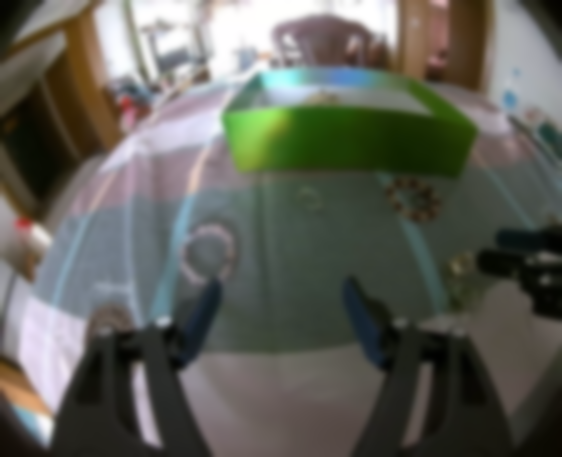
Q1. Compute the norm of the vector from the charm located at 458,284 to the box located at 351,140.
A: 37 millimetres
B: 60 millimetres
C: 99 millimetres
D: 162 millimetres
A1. D: 162 millimetres

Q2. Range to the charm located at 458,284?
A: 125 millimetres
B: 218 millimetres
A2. A: 125 millimetres

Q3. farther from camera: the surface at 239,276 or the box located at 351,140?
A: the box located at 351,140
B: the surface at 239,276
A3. A: the box located at 351,140

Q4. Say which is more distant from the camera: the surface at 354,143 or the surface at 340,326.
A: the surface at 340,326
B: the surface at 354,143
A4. B: the surface at 354,143

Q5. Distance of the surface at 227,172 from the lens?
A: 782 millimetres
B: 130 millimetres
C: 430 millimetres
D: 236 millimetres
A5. D: 236 millimetres

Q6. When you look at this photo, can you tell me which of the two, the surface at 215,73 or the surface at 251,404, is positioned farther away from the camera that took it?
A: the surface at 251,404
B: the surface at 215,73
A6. B: the surface at 215,73

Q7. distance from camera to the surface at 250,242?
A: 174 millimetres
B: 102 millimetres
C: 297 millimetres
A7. A: 174 millimetres

